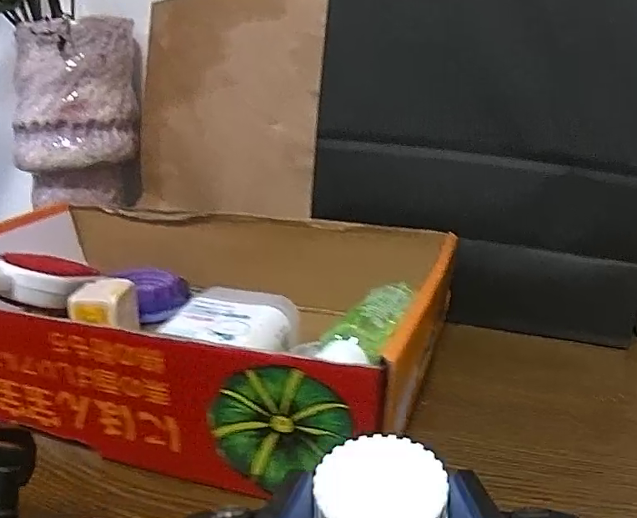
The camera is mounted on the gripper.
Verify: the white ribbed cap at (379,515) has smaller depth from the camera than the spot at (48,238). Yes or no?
Yes.
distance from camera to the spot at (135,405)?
24.6cm.
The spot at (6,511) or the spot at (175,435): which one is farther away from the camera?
The spot at (175,435).
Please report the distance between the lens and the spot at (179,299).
44.1cm.
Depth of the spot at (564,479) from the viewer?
25.5cm.
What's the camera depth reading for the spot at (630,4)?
35.8cm.
